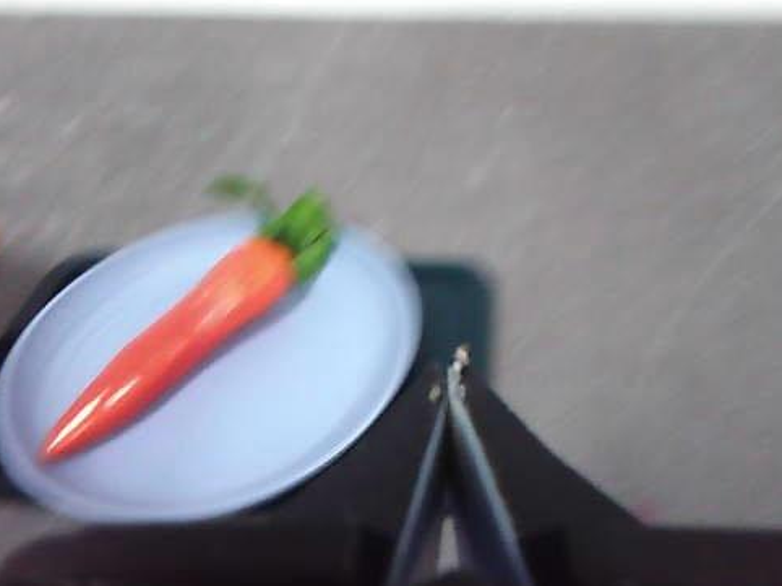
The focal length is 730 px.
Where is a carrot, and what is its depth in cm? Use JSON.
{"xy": [292, 245], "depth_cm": 41.4}
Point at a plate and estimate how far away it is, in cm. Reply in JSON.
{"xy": [299, 383], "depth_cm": 37.0}
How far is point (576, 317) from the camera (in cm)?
41.1
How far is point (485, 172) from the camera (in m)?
0.527
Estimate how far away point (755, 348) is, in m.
0.389
